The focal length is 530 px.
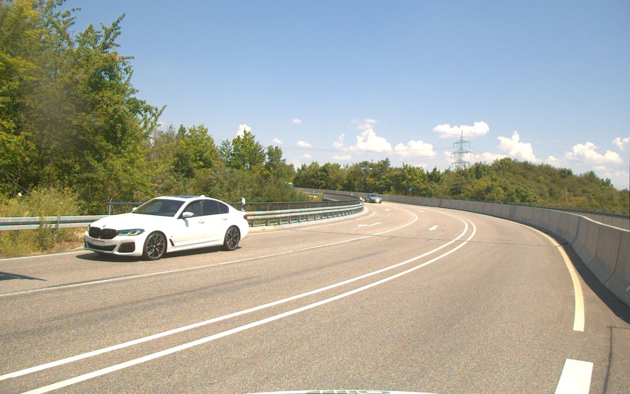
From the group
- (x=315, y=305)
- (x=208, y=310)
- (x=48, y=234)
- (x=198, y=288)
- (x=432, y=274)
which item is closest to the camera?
(x=208, y=310)

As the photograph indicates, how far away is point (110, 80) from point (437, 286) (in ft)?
58.5

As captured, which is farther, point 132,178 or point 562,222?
point 562,222

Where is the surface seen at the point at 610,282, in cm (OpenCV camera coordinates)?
(581, 169, 1059)

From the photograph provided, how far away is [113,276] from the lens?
10258 millimetres

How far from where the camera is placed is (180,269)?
11.5 metres

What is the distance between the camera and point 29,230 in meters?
13.5

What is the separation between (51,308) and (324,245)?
1112cm

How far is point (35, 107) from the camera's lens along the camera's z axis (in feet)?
69.9

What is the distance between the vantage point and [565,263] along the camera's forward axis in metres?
14.6

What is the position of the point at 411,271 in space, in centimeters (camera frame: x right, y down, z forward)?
(209, 168, 1209)

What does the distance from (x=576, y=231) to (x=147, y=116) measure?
20.8m

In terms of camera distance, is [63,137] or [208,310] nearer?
[208,310]

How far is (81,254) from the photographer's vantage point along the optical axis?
45.4ft

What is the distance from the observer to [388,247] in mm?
17624

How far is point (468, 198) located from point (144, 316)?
73720mm

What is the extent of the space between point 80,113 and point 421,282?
17177 millimetres

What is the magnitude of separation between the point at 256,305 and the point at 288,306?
502 mm

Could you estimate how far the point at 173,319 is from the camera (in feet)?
22.3

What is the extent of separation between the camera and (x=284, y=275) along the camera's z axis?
11.0 m

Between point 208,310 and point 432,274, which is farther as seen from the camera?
point 432,274

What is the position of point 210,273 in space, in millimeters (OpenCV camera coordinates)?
(-2277, 1581, 10954)

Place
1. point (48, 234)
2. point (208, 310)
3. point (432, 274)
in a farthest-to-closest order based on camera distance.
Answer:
point (48, 234)
point (432, 274)
point (208, 310)
